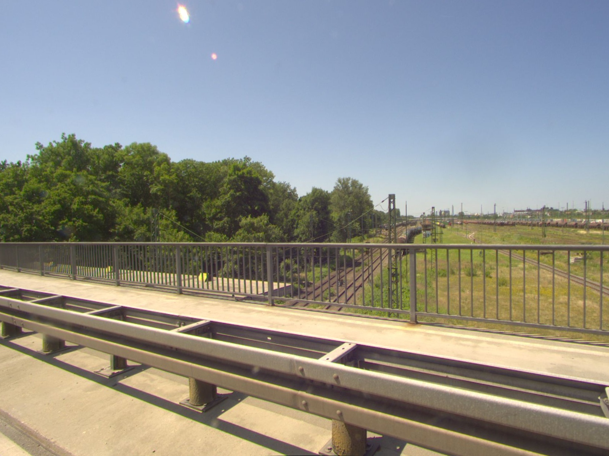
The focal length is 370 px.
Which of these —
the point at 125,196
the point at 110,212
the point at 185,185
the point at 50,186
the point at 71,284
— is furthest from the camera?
the point at 185,185

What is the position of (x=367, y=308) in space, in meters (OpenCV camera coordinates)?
(6.75, 8.26, 39.67)

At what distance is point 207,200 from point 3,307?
231 ft

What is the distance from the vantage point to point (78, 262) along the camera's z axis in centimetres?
1007

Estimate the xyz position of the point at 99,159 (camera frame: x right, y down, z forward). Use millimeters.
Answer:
(-34567, -11199, 64011)

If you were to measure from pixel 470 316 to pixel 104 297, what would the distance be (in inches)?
1426

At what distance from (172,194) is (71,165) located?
1589cm

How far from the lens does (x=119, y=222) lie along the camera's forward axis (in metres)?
48.9

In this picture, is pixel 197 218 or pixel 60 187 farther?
pixel 197 218

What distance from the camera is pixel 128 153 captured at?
6482 cm

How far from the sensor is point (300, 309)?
4243 cm

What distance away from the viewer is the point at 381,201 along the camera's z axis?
911 inches

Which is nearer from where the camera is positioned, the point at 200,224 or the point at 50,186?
the point at 50,186

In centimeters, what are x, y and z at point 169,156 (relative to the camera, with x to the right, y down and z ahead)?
(-2445, -1246, 6851)

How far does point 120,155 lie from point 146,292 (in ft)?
211

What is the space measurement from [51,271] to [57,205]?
115ft

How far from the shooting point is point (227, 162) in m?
79.3

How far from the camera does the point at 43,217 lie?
3848 cm

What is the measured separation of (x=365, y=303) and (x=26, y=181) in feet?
135

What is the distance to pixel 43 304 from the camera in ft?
14.5

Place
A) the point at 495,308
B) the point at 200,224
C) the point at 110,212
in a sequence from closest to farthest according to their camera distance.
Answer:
the point at 495,308, the point at 110,212, the point at 200,224

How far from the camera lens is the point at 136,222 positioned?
164ft

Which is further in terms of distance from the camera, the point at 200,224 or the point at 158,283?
the point at 200,224
